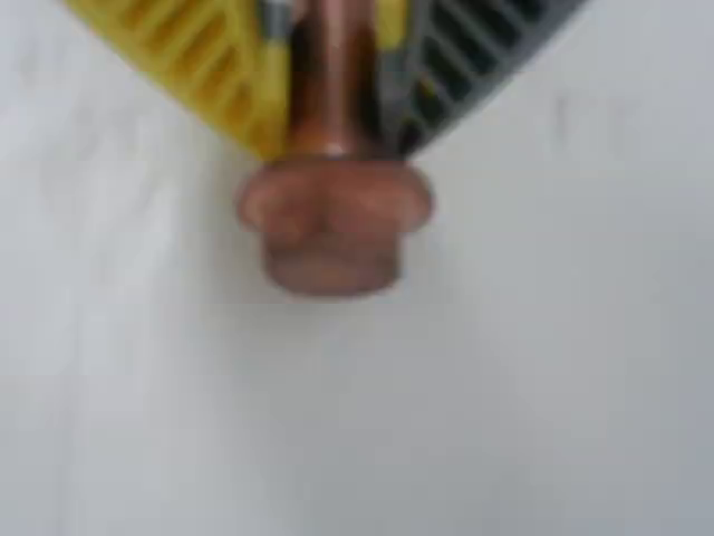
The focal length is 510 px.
Question: Could you estimate how far the point at x=177, y=348 is from the camera?
Options: 62 mm | 135 mm | 632 mm | 292 mm
Answer: 135 mm

Question: Quick one: depth of the point at x=35, y=276?
Options: 133 mm | 636 mm | 1387 mm | 291 mm
Answer: 133 mm

Question: Is the point at x=259, y=427 nearer than 220 mm to the camera or not?
Options: No | Yes
Answer: Yes

Question: how far is the point at x=125, y=304 from the point at x=435, y=249 in real life
Options: 54 mm | 121 mm | 81 mm
Answer: 81 mm

